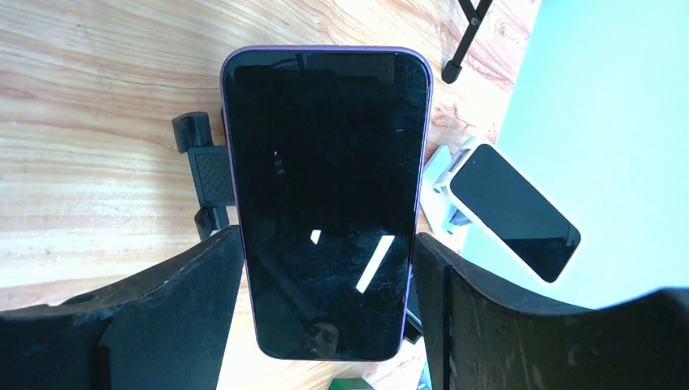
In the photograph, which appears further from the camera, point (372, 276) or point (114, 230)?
point (114, 230)

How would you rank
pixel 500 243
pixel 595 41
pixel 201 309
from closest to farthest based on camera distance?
pixel 201 309 → pixel 500 243 → pixel 595 41

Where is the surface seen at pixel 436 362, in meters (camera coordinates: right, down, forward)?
(0.031, 0.055, 0.112)

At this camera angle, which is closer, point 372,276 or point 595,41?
point 372,276

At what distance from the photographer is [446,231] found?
1.472 ft

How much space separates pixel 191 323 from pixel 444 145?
13.87 inches

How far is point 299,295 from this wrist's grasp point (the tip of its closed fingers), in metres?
0.028

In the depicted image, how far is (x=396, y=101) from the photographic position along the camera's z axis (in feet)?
0.365

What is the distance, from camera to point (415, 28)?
313mm

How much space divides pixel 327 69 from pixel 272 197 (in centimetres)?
4.9

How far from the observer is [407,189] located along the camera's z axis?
0.125 metres

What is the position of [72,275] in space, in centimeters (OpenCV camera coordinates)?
(-14.2, 4.4, 18.3)

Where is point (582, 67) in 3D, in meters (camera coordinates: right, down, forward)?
(0.338, -0.175, 0.482)

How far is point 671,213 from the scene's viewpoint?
415 millimetres

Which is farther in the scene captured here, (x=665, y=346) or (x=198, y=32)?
(x=198, y=32)

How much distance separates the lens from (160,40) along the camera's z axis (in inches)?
7.07

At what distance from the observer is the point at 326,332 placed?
0.157m

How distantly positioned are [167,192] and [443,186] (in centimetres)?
24.1

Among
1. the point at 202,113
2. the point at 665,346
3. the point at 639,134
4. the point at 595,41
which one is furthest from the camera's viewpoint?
the point at 595,41

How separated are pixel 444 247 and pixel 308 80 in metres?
0.070

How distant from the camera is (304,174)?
4.83 inches

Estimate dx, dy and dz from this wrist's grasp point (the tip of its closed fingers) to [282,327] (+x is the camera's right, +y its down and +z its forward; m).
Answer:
(-0.021, 0.043, 0.007)

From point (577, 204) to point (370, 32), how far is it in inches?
15.51

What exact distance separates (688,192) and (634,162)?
0.062 m

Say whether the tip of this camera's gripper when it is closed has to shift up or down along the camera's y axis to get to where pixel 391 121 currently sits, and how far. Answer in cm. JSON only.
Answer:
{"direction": "up", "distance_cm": 4.1}

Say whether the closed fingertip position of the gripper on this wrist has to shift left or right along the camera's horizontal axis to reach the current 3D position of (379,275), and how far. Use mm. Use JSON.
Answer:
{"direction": "right", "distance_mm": 21}

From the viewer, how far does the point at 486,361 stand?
0.238ft
